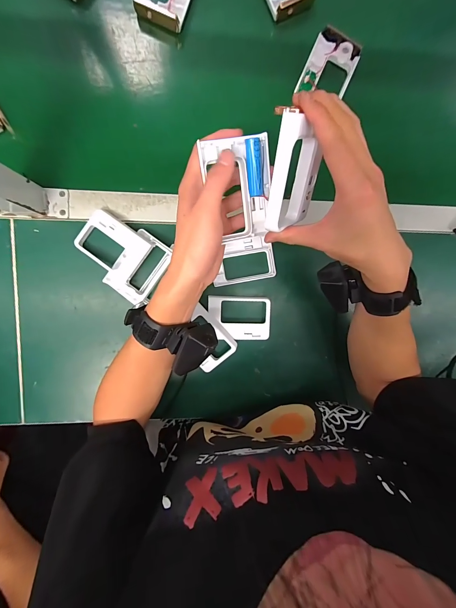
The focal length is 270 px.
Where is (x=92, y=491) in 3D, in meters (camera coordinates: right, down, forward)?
(-0.135, 0.186, 0.269)

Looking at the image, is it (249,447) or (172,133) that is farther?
(172,133)

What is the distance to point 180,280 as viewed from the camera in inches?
9.84

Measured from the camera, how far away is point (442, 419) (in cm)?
26.6

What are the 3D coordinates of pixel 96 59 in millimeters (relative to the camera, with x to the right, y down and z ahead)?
(-180, -335, 371)

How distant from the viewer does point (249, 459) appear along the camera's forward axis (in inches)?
10.23

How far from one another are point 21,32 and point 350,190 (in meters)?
0.494

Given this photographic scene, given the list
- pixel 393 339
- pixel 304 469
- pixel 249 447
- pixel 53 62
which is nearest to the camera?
pixel 304 469

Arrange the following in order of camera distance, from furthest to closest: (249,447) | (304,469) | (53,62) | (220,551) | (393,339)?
(53,62) → (393,339) → (249,447) → (304,469) → (220,551)

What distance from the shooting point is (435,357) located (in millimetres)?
449

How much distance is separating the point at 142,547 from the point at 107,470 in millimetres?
91

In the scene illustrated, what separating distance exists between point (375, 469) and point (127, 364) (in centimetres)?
26.3

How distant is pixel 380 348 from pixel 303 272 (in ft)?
0.483

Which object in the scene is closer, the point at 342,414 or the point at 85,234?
the point at 342,414

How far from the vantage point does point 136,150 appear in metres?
0.390

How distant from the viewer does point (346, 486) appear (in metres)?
0.228

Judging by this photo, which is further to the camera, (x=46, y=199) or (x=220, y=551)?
(x=46, y=199)

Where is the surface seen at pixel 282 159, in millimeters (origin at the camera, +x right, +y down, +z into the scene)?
(44, -116, 217)

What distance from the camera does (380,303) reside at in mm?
282

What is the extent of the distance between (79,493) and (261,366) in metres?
0.274

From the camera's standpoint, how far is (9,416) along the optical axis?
40.2cm

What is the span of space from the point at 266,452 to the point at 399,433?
0.137m

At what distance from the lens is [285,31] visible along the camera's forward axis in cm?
40.8
